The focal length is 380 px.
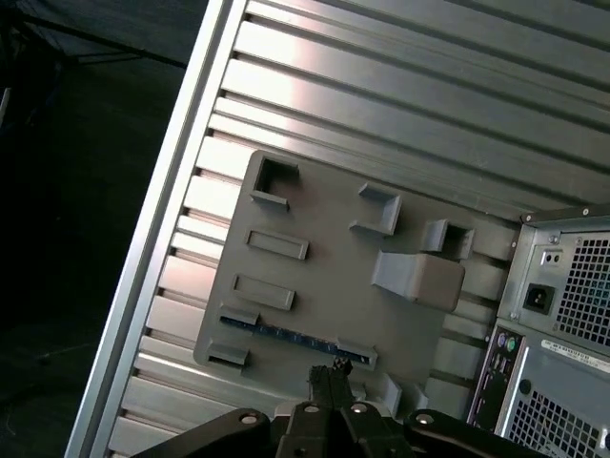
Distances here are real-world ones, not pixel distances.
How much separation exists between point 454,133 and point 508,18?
0.130 meters

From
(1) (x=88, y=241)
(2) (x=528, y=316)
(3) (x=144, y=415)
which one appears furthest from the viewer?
(1) (x=88, y=241)

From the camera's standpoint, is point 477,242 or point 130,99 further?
point 130,99

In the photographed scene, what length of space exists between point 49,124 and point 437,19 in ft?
4.049

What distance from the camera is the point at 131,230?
3.779 ft

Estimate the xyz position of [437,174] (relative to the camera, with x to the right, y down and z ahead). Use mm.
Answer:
(130, -58, 365)

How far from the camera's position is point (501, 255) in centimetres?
36.4

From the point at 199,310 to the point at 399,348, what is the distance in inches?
7.54

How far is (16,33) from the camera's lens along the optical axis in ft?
3.466

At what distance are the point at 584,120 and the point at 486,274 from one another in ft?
0.597

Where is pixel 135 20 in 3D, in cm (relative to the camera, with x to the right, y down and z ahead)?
(-54.7, -69.6, 121.9)

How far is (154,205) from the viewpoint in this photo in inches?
14.16

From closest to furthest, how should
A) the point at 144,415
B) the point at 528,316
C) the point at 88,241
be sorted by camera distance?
the point at 528,316
the point at 144,415
the point at 88,241

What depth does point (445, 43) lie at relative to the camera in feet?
1.210

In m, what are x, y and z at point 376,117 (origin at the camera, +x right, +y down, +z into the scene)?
(0.070, -0.112, 0.365)

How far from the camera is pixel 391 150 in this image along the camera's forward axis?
0.364 m

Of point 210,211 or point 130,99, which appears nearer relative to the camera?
point 210,211

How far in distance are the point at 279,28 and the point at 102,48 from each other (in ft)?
3.387

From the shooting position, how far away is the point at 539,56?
37.0 cm

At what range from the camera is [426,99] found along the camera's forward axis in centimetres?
36.6

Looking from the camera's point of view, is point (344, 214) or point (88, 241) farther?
point (88, 241)

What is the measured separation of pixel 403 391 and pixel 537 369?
0.363 feet

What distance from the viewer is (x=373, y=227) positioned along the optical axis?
31.7cm
